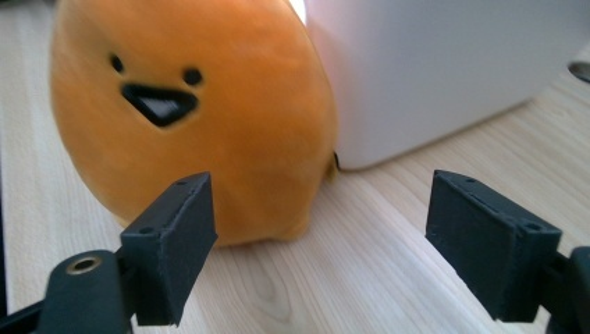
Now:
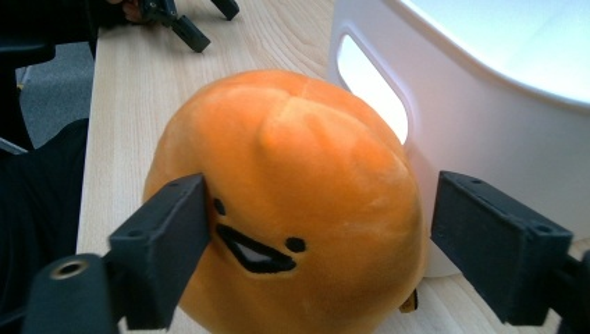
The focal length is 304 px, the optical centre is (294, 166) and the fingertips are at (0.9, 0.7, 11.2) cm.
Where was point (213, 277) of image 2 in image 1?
[133, 150]
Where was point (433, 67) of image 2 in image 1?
out of view
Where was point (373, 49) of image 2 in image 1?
out of view
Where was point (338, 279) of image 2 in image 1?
[242, 110]
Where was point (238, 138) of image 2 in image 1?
out of view
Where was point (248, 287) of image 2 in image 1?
[165, 146]
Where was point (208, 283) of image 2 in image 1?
[130, 158]
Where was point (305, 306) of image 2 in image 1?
[220, 152]
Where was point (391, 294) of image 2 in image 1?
[300, 131]
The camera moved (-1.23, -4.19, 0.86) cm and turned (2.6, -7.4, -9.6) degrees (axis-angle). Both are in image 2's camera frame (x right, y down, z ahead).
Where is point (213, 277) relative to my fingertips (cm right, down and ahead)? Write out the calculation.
In image 1: (133, 150)
Lens distortion: small
Corrected for the turn = (133, 150) rotated by (-2.6, 7.4, 9.6) degrees = (184, 142)
Disparity in y = 142 − 277 = -135 px
Pixels from centre = 142 − 166 = -24 px
Depth = (focal length × move down − pixels from centre × move ahead) / disparity = (304 × (-4.19) − (-24) × 0.86) / (-135) = (-1273.76 − (-20.64)) / (-135) = -1253.12 / (-135) = 9.3 cm
Right of the camera = (x − centre x) × depth / focal length = (213 − 294) × 9.3 / 304 = -2.5 cm
Down from the camera = (y − centre y) × depth / focal length = (277 − 166) × 9.3 / 304 = 3.4 cm
Offset = (right, down, depth) − fingertips = (-2.5, 3.4, 9.3) − (0.9, 0.7, 11.2) = (-3.4, 2.7, -1.9) cm
If I closed now, would that point be between the fingertips? no
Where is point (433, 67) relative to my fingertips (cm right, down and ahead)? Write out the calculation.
In image 1: out of view, so can't triangulate
Estimated depth ≈ 11.1 cm
Right of the camera = (x − centre x) × depth / focal length = (433 − 294) × 11.1 / 304 = 5.1 cm
Down from the camera = (y − centre y) × depth / focal length = (67 − 166) × 11.1 / 304 = -3.6 cm
Offset = (right, down, depth) − fingertips = (5.1, -3.6, 11.1) − (0.9, 0.7, 11.2) = (4.2, -4.3, -0.1) cm
If I closed now, would that point be between the fingertips? no
